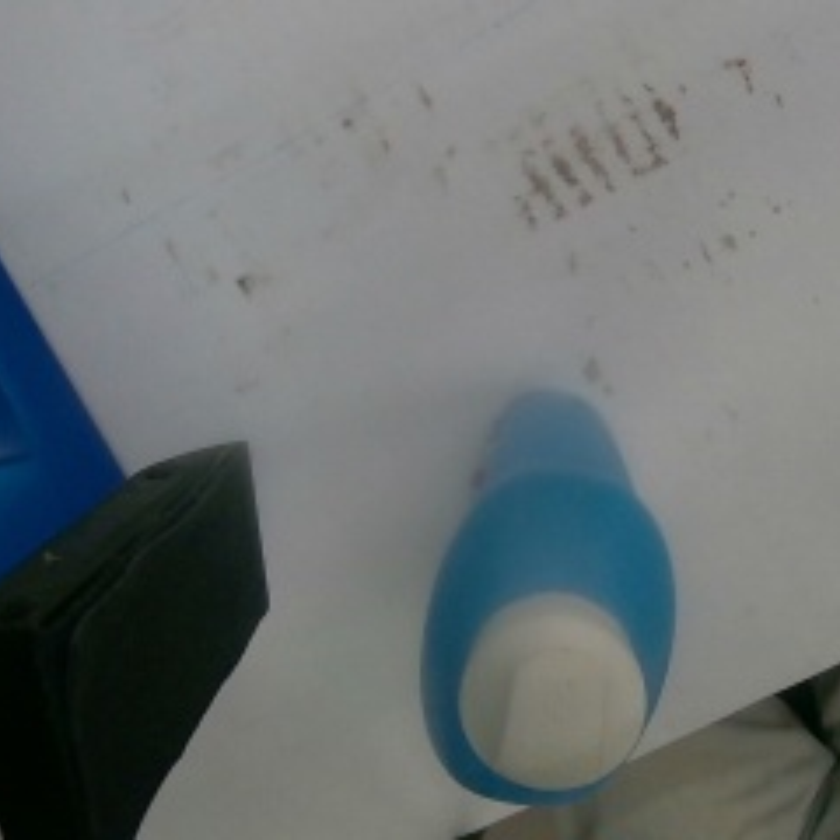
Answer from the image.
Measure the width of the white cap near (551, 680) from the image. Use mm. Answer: 32 millimeters
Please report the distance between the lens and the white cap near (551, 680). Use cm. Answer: 12.8 centimeters
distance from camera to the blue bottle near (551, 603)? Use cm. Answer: 13.5 centimeters
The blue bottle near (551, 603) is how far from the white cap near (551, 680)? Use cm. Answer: 1.3 centimeters
